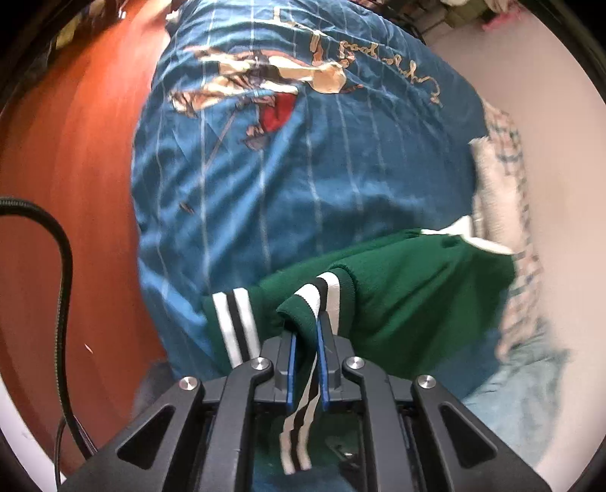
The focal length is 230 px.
Okay, the spot at (319, 72) versus the spot at (187, 156): which one's closer to the camera? the spot at (187, 156)
Estimate depth: the spot at (249, 166). Measure in metres. 0.251 m
Check the photo: how much farther is the spot at (429, 220) than the spot at (347, 391) in metres? 0.336 m
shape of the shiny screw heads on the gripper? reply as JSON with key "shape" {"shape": "round"}
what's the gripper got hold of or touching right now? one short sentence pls The gripper has part of a green garment between its fingers.
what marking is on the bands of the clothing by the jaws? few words black and white stripes
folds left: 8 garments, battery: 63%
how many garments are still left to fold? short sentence There are 8 garments left to fold.
From this vantage point, how far off is the blue striped bed cover seen at (303, 170) in metres? 0.272 m
